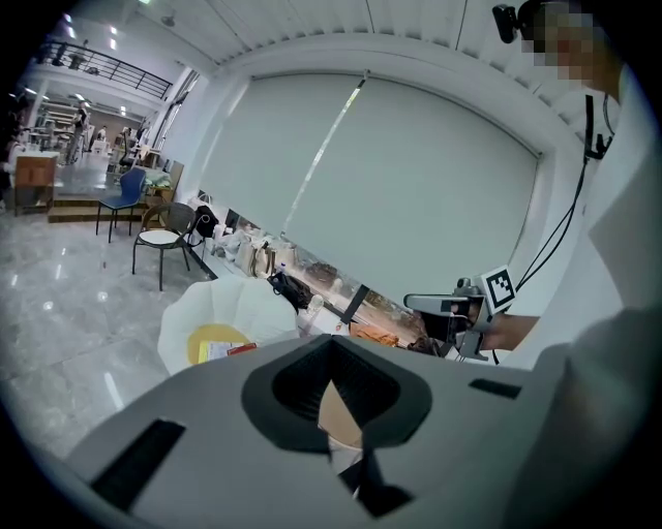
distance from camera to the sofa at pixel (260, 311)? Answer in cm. 89.2 cm
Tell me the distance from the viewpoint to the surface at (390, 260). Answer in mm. 1078 mm
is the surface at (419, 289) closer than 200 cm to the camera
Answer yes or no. yes
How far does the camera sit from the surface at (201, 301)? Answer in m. 0.812 m
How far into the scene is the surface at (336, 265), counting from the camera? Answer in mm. 1202 mm
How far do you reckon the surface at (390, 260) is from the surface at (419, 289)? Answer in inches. 11.9 in
